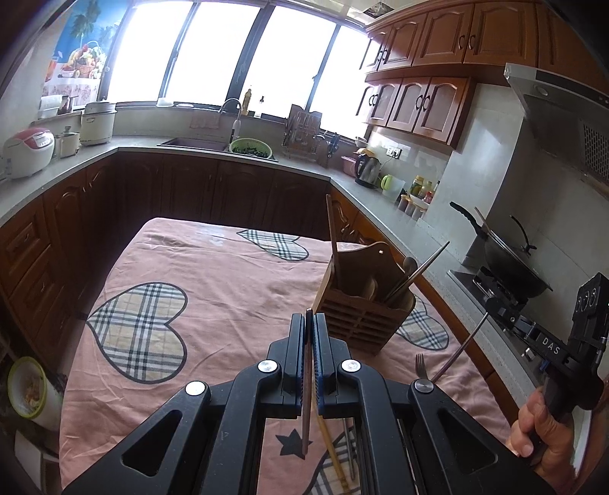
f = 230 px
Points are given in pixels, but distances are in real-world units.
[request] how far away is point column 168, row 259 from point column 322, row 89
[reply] roughly 210 centimeters
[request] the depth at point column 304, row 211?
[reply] roughly 163 centimeters
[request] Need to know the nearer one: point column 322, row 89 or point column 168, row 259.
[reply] point column 168, row 259
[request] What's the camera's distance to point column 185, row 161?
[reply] roughly 123 centimeters
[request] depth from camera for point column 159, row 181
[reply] roughly 124 centimeters
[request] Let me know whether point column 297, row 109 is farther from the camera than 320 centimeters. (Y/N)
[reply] N
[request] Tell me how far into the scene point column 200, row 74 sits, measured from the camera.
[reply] roughly 143 centimeters
